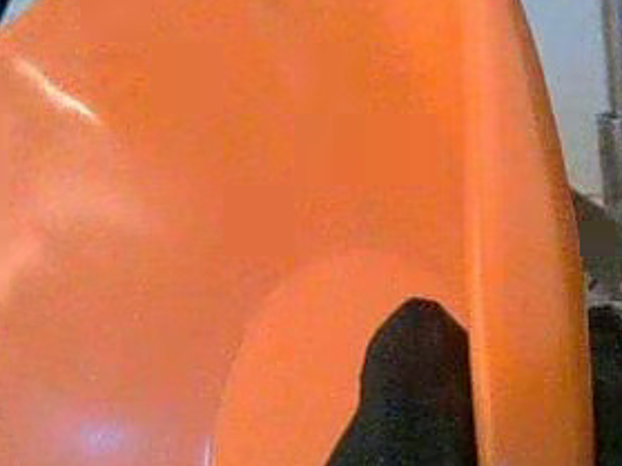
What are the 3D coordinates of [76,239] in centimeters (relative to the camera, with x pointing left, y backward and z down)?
(5.2, -21.0, 0.2)

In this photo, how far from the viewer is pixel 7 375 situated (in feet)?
0.715

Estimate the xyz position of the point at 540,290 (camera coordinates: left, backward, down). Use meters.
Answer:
(-0.018, -0.068, 0.005)

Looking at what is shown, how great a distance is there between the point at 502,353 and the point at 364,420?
0.013 meters

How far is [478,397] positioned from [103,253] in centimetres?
15.3

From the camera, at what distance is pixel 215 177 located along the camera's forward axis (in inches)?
7.40

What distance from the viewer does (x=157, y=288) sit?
0.669ft

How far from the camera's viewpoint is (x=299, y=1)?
0.476ft

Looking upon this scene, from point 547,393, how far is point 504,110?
0.085 feet

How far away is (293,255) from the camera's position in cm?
18.3

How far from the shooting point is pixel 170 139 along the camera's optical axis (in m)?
0.191

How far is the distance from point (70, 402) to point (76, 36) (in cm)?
8.2

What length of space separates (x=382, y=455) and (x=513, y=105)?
32 millimetres

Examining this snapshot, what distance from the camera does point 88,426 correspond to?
0.212 metres

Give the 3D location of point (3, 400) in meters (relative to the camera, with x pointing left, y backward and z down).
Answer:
(0.071, -0.218, 0.039)

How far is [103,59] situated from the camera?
7.49 inches

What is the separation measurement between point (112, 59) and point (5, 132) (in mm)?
36

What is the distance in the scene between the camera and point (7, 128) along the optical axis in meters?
0.209
